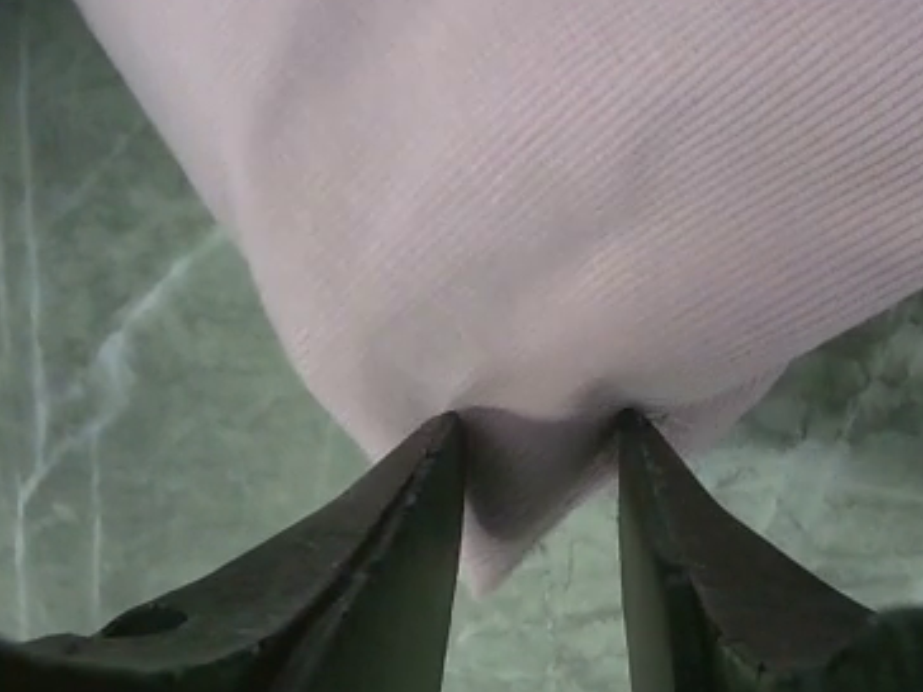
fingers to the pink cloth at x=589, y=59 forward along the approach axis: 2.5 centimetres
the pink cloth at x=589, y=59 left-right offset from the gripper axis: right by 0.7 centimetres
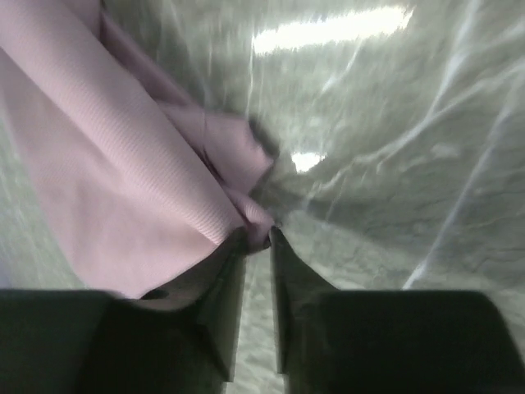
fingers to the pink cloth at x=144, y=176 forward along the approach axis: 2.0 centimetres
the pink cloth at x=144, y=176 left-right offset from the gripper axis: left by 5.2 centimetres
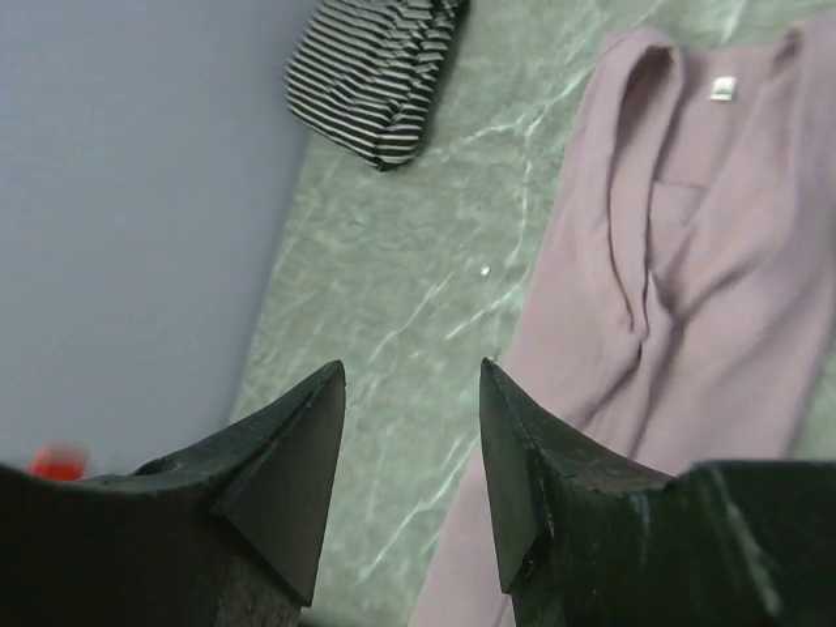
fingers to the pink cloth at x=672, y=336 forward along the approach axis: 11.0 centimetres
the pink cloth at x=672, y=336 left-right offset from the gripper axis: right by 15.4 centimetres
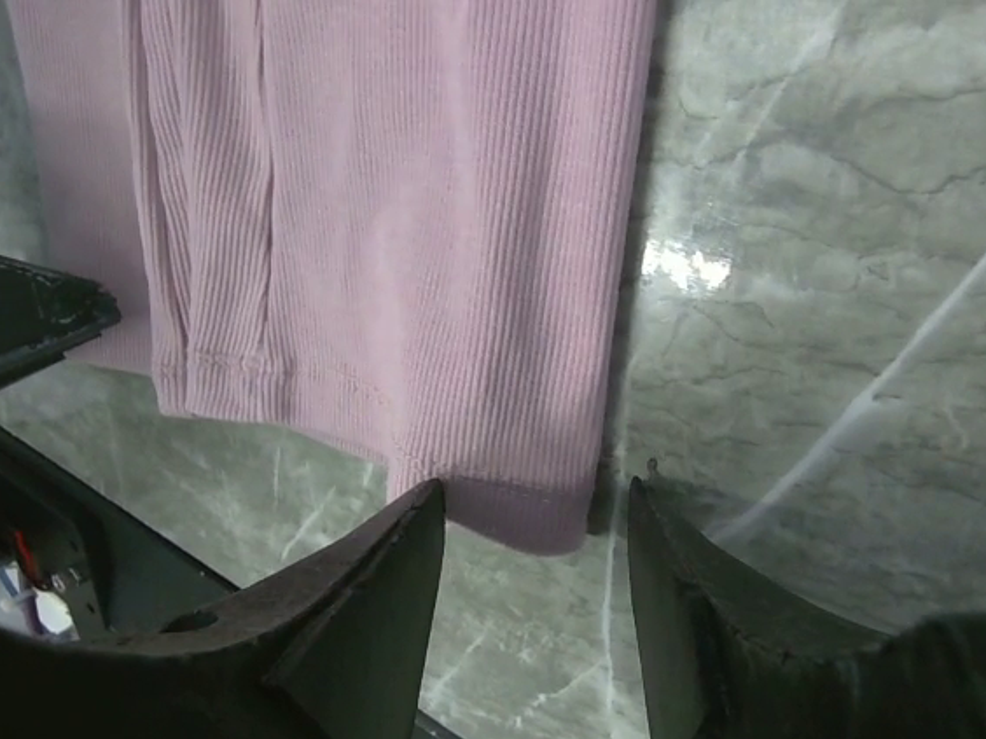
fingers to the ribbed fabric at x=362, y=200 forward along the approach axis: 5.3 centimetres
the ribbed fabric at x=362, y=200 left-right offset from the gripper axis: left by 3.9 centimetres
